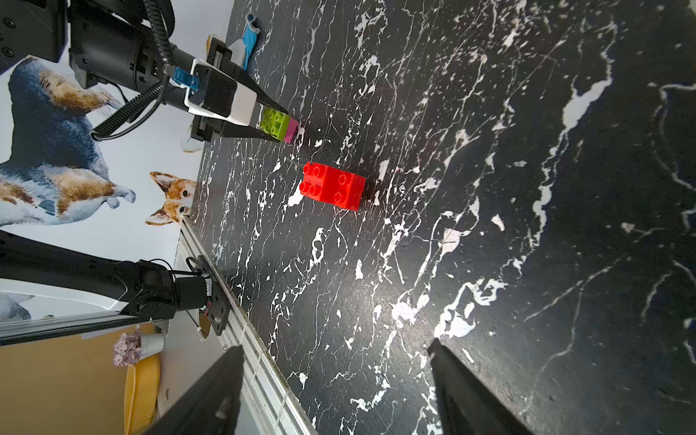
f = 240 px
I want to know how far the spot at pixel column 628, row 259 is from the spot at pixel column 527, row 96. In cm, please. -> 11.0
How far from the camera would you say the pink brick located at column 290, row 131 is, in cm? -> 34.6
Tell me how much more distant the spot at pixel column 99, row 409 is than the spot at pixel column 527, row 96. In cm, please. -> 64.9
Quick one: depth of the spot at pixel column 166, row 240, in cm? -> 72.7
